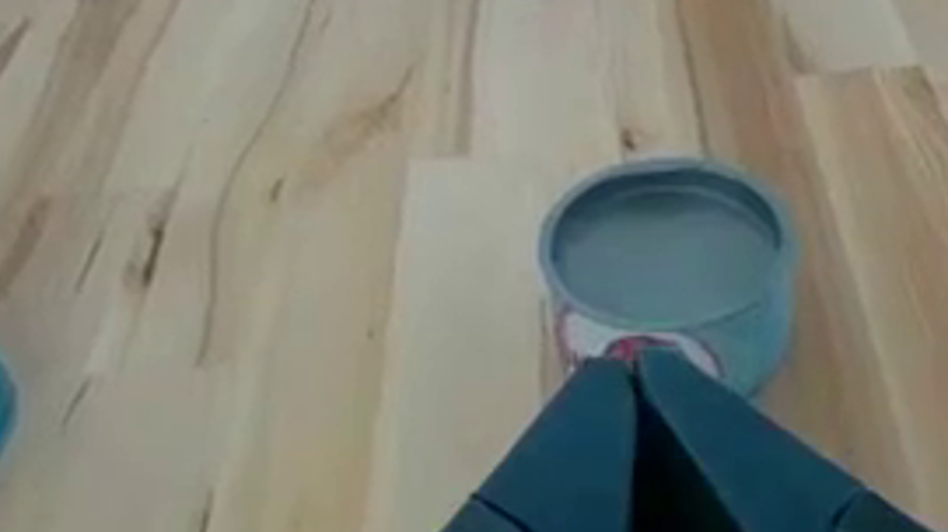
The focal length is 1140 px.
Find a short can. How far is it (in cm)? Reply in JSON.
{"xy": [666, 239], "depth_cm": 29.8}
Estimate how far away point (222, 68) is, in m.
0.44
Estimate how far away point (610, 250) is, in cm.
29.7
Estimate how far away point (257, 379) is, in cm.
31.4
